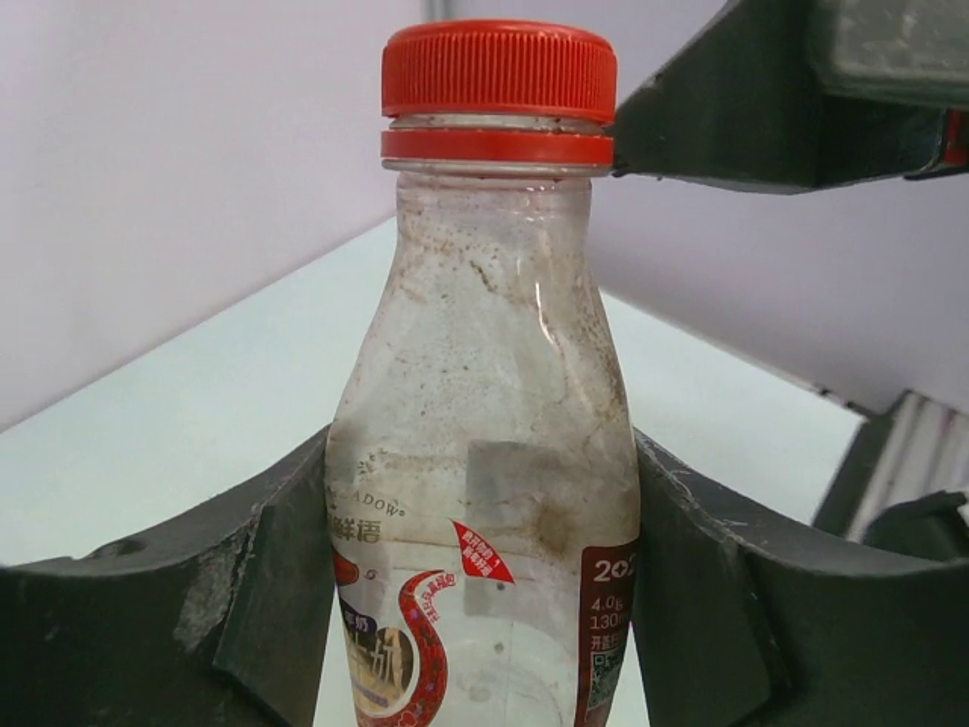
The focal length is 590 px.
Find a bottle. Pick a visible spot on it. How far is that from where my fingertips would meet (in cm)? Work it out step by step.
Where the fingertips would meet: at (482, 438), depth ≈ 14.9 cm
Bottle: at (482, 483), depth ≈ 10.6 cm
Ahead = object depth - fingertip depth = 10.6 - 14.9 = -4.3 cm
Right of the fingertips ≈ 0.1 cm
Down from the fingertips ≈ 0.3 cm
Total distance = √(ahead² + right² + down²) = √((-4.3)² + 0.1² + 0.3²) = 4.3 cm
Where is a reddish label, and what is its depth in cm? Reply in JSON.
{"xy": [607, 567], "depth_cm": 11.2}
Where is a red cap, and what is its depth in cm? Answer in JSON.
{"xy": [462, 67], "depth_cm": 9.4}
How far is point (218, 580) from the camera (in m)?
0.073
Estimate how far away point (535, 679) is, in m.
0.112
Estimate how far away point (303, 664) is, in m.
0.105
